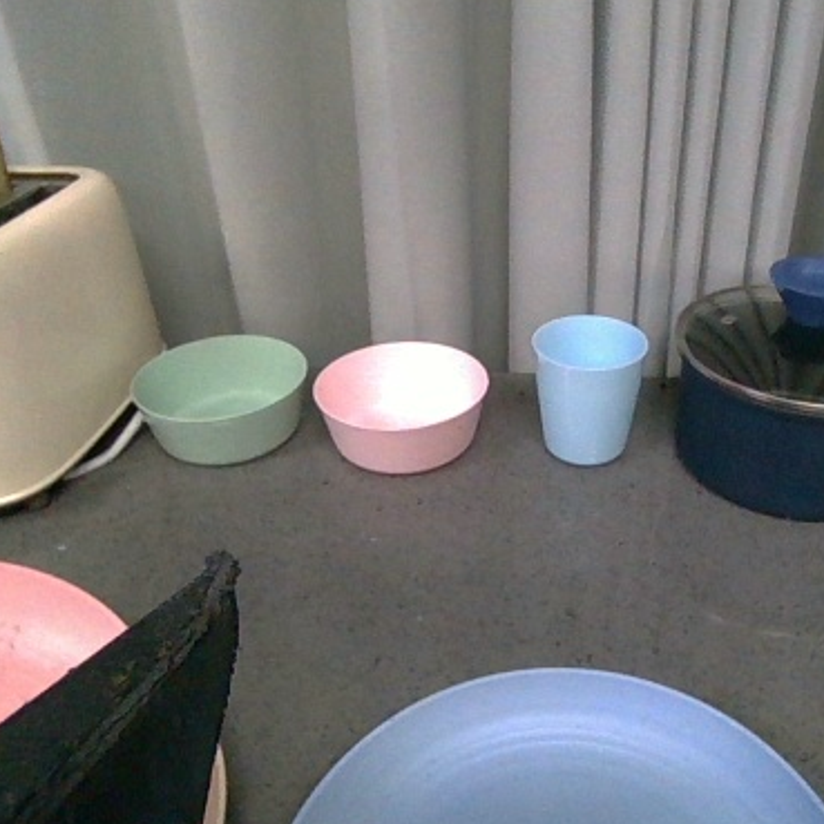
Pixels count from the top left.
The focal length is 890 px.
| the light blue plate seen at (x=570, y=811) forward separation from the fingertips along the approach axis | 159 millimetres |
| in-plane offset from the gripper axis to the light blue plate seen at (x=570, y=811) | 10 millimetres right, 268 millimetres down |
